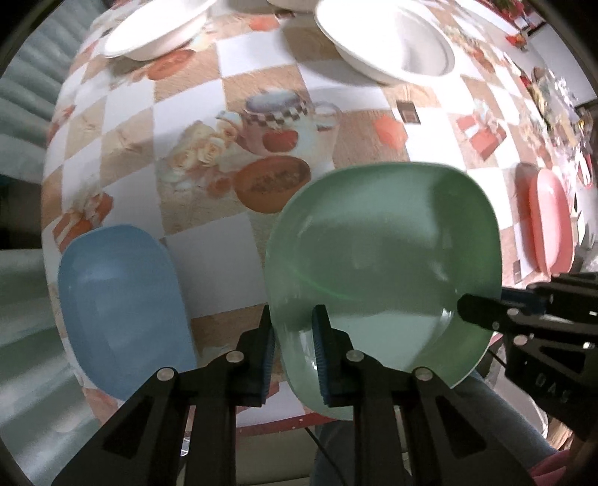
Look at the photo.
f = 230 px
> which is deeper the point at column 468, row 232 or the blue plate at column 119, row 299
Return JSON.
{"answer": "blue plate at column 119, row 299"}
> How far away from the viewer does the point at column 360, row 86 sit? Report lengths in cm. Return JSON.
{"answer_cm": 16}
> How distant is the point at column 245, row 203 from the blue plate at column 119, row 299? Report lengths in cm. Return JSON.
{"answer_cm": 13}
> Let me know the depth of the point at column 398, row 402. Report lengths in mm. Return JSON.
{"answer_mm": 63}
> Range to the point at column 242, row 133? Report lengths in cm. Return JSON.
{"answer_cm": 15}
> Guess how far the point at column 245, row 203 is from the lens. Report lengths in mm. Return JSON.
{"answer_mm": 152}
